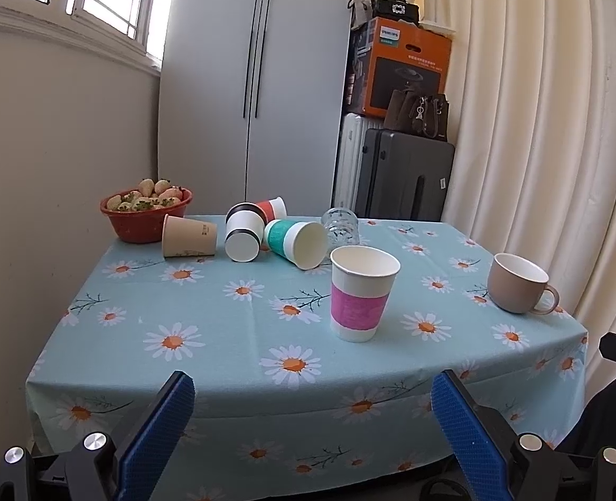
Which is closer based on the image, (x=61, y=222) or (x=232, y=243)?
(x=232, y=243)

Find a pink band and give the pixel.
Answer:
(362, 294)

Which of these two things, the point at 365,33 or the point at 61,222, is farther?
the point at 365,33

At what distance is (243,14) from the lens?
138.1 cm

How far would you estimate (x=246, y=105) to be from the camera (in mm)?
1602

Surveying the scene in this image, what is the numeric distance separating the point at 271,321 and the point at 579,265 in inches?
36.82

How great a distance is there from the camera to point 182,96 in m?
1.507

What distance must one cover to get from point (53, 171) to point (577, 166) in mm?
1517

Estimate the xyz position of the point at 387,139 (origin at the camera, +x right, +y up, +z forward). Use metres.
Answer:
(0.342, 0.491, 1.345)

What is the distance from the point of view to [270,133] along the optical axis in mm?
1690

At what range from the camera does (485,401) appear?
1.200 ft

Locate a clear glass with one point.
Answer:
(340, 225)

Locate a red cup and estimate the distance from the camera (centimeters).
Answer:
[272,207], 58.6 centimeters

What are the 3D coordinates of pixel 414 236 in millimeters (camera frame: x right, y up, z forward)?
(237, 34, 700)

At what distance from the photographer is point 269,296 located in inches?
16.62

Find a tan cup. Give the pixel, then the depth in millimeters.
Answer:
(188, 235), 479 millimeters

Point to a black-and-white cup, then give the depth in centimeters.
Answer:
(243, 233), 48.3 centimeters

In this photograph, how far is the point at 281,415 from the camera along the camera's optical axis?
0.289 m

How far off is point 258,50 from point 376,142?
0.805 meters

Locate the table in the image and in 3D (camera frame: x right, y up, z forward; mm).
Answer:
[218,357], at (-90, -105, 305)

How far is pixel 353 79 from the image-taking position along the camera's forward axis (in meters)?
1.590

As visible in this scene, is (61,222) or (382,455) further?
(61,222)

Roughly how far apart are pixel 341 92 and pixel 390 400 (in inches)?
67.05
